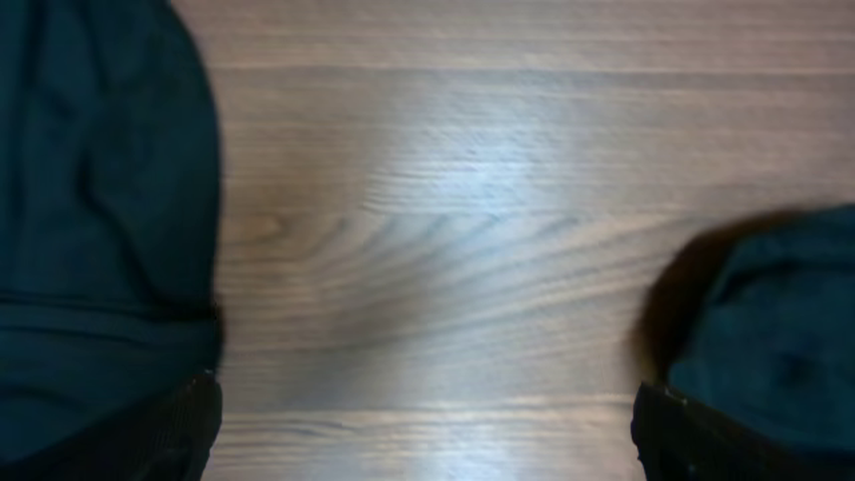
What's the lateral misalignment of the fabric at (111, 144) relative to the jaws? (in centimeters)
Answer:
Left 17 centimeters.
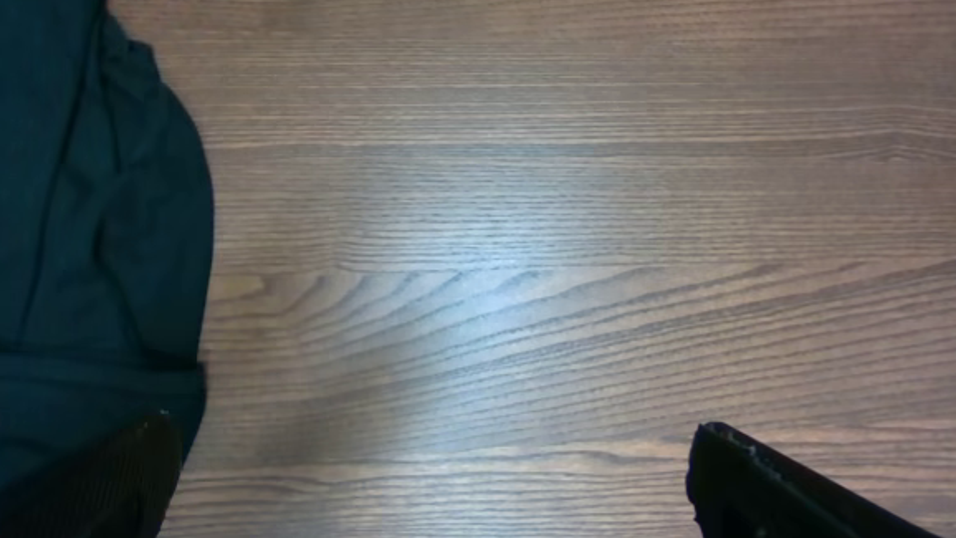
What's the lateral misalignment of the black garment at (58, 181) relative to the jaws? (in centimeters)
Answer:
Left 22 centimeters.
